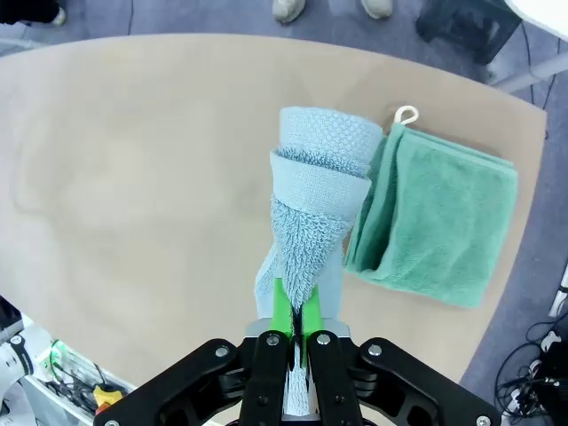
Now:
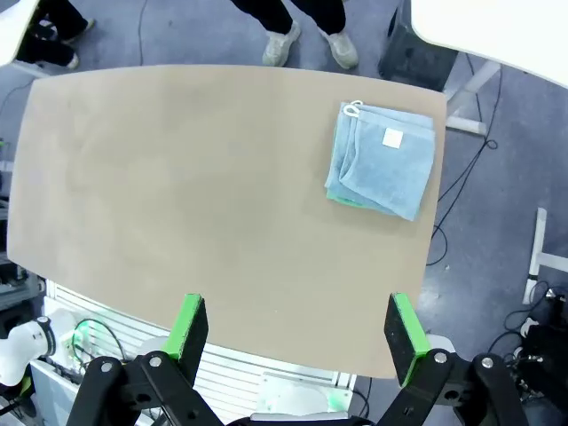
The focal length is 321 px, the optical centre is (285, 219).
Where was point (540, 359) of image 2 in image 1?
[556, 383]
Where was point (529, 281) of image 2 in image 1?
[559, 293]
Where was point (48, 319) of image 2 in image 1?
[22, 340]
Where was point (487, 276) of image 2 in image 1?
[517, 283]
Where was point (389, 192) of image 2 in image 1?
[444, 280]
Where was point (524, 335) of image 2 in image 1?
[545, 349]
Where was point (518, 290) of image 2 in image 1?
[547, 301]
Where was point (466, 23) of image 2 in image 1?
out of view
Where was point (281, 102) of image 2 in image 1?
[277, 101]
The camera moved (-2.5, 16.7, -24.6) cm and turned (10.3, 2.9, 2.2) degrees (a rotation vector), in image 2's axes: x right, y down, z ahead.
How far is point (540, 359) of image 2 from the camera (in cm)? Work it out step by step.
Same point in image 1: (556, 383)
Lens distortion: too large to triangulate
Depth by eye ≈ 104.4 cm
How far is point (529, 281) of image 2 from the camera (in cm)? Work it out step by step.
Same point in image 1: (559, 293)
Lens distortion: too large to triangulate
Depth by eye ≈ 130.8 cm
